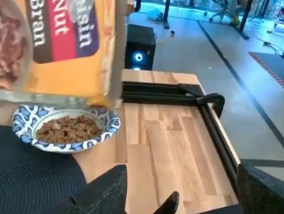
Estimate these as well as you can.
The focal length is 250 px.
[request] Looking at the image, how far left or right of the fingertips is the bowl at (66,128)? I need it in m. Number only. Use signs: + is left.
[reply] +0.200
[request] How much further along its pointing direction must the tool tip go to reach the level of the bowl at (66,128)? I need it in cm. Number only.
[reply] 37.1
